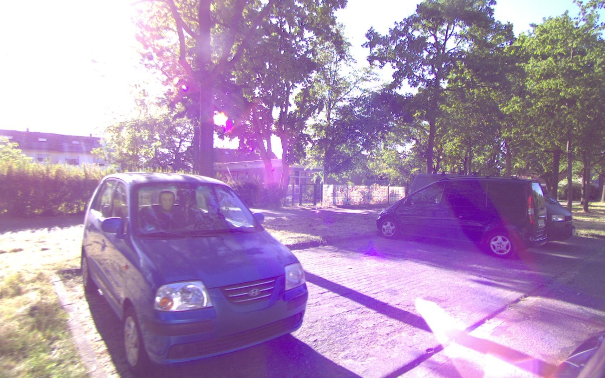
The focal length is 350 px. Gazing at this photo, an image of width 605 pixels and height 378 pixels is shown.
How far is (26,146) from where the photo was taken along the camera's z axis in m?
54.5

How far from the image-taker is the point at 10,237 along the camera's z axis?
25.9 feet

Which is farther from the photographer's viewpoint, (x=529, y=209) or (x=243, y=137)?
(x=243, y=137)

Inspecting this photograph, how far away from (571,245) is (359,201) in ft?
54.6

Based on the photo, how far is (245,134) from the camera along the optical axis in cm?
2361

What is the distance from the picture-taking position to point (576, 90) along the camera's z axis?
15674 millimetres

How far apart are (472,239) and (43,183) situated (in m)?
14.4

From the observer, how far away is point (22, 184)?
40.4ft

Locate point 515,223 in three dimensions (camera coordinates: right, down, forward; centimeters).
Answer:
(472, 73, 781)

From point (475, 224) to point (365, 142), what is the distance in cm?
1501

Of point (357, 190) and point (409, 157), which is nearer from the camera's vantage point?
point (357, 190)

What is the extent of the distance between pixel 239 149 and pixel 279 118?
3.52m

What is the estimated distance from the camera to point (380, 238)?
9.75 m

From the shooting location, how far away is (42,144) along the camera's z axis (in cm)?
5630

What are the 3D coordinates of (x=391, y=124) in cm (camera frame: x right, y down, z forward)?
(611, -424, 2401)

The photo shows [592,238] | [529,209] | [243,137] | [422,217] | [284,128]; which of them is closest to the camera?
[529,209]

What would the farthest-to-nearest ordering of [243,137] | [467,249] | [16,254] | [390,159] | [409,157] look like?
[390,159], [409,157], [243,137], [467,249], [16,254]

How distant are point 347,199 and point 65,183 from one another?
17.2 meters

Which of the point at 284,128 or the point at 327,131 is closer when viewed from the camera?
the point at 284,128

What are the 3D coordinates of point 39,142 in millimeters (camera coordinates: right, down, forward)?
(-43186, -7391, 56277)

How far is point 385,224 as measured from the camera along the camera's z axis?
1010 centimetres

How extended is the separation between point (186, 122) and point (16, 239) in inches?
1165

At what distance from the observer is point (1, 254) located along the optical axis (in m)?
5.82
